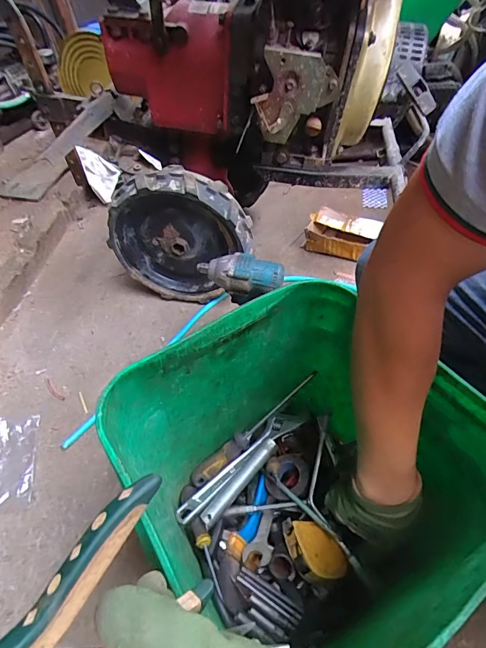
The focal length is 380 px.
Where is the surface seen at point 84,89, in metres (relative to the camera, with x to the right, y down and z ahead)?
(-0.618, -0.914, 1.499)

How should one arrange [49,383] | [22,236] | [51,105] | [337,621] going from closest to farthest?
[337,621]
[49,383]
[51,105]
[22,236]

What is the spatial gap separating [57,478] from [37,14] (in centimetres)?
187.7

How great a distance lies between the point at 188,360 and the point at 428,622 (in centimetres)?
29.3

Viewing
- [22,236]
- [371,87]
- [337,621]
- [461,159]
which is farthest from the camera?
[22,236]

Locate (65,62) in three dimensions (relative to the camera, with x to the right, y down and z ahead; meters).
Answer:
(-0.631, -0.926, 1.362)

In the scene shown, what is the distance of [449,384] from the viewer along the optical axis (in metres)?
0.360

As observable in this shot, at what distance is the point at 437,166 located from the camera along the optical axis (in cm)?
23.8

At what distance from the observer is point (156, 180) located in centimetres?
69.5

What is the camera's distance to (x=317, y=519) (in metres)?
0.500

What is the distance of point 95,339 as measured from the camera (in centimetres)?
84.6

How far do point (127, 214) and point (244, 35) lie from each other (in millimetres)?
369

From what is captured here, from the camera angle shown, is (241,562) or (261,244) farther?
(261,244)

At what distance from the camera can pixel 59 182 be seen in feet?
3.763

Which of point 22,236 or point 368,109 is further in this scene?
point 22,236

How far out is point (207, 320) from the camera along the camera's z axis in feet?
2.867

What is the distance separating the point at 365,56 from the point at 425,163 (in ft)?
1.286

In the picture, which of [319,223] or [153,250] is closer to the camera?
[153,250]

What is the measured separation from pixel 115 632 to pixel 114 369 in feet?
2.132

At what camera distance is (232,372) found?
488mm

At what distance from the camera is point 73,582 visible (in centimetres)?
16.1

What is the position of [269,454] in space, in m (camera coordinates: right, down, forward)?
(0.038, 0.185, 0.546)

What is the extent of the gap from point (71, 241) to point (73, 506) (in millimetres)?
733
